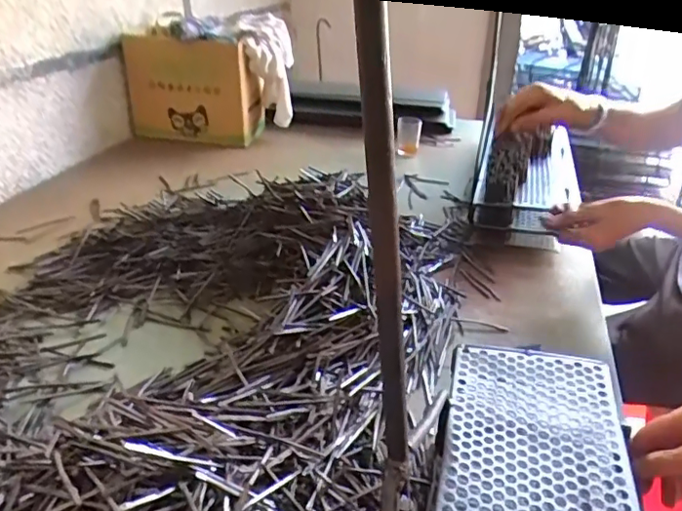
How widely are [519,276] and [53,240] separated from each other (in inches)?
30.09

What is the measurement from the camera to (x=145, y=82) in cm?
137.4

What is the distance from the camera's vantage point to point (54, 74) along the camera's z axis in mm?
1177

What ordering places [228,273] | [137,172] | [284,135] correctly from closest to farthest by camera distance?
[228,273], [137,172], [284,135]

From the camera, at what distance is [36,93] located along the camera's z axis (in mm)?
1144

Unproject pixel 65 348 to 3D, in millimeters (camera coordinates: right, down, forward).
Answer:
(-341, 115, 687)

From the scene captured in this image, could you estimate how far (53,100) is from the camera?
46.73 inches

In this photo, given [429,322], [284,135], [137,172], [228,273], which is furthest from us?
[284,135]

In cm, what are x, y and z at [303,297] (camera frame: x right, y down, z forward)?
(-4.4, 5.0, 65.5)

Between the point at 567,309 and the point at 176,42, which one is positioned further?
the point at 176,42

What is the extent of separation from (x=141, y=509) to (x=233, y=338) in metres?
0.30

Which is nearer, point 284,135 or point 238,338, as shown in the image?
point 238,338

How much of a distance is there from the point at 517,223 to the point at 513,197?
43mm

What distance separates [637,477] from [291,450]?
31.6cm

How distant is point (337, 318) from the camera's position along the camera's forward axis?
0.62 metres

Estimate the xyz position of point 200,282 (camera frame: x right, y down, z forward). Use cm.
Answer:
(-20.1, 3.8, 79.3)

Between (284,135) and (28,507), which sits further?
(284,135)

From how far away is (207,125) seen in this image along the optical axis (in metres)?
1.40

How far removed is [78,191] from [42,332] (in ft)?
1.59

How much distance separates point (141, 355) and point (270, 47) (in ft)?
2.90

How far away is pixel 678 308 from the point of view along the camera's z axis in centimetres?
81.1

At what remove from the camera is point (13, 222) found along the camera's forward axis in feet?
3.26

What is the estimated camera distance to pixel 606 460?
0.46 m
